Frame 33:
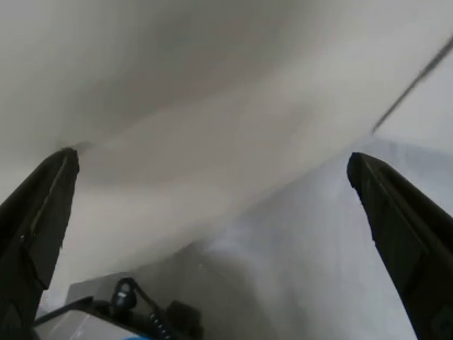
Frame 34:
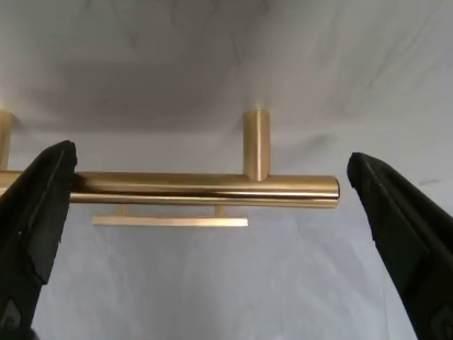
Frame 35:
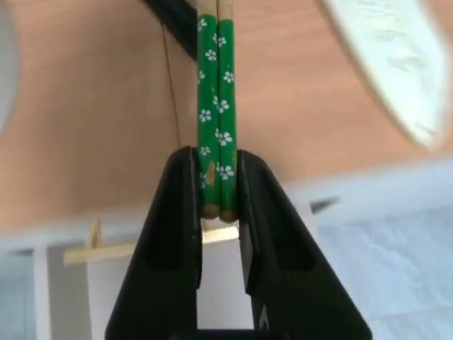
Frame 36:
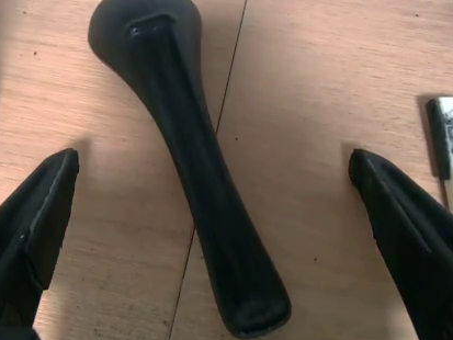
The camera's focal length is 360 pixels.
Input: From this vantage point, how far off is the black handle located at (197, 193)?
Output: Approx. 12.7 centimeters.
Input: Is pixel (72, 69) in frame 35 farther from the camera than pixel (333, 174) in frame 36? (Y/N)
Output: Y.
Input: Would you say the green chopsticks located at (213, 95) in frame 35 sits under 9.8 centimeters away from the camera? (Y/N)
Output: N.
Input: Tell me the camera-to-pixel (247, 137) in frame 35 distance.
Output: Approx. 20.5 centimeters.
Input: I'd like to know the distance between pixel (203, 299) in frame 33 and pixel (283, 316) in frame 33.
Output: Approx. 15.3 centimeters.
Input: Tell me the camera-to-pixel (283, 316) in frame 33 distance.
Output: Approx. 67.1 centimeters.
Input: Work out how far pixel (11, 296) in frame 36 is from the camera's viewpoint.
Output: Approx. 7.2 centimeters.
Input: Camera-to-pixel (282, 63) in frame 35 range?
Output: Approx. 21.8 centimeters.
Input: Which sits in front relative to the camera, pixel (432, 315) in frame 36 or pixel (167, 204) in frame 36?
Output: Pixel (432, 315) in frame 36.
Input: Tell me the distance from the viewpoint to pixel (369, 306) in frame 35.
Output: Approx. 90.6 centimeters.
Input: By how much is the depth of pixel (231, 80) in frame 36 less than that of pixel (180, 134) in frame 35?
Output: 5.7 centimeters.
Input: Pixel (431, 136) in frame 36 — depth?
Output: Approx. 14.7 centimeters.
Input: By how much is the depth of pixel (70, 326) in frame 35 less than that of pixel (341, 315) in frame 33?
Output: 20.2 centimeters.
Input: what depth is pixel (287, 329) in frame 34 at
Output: Approx. 53.5 centimeters.
